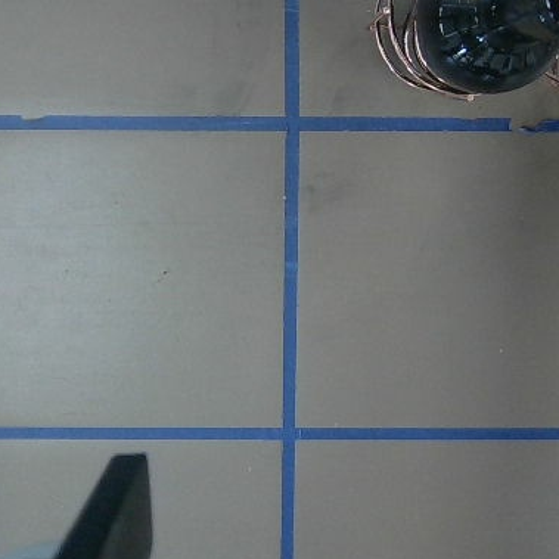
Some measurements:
- The wine bottle located at (x=497, y=9) is on the left or the right of the end effector?
= right
- in my own camera frame should I move up or down so I'm pointing straight at the wine bottle located at (x=497, y=9)
= up
- Forward distance along the gripper's pointing direction, fingertips to the wine bottle located at (x=497, y=9) in meters? Digits only.
= 0.126
